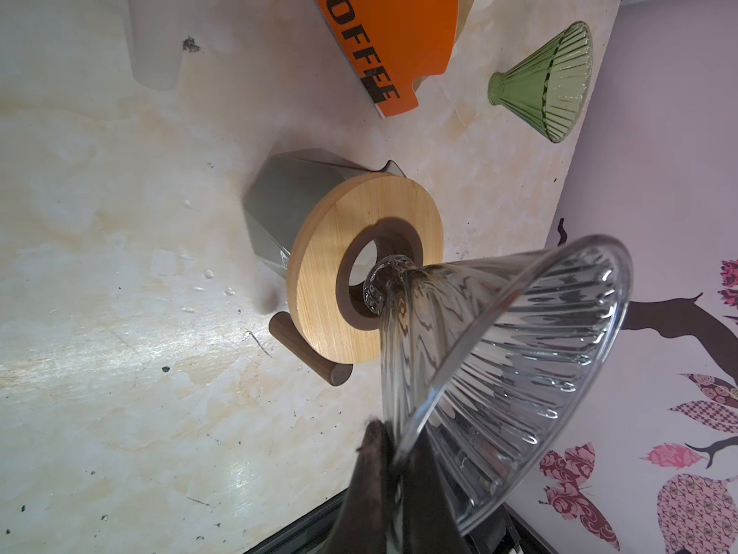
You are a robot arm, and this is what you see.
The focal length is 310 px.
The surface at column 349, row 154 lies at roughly 0.251 meters from the camera.
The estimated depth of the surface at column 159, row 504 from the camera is 0.259 meters.
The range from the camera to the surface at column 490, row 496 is 0.123 meters.
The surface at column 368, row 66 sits 0.217 meters from the camera.
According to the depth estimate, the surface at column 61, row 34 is 0.146 meters from the camera.
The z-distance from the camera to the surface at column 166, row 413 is 0.237 meters.
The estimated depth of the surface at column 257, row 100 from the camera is 0.200 meters.
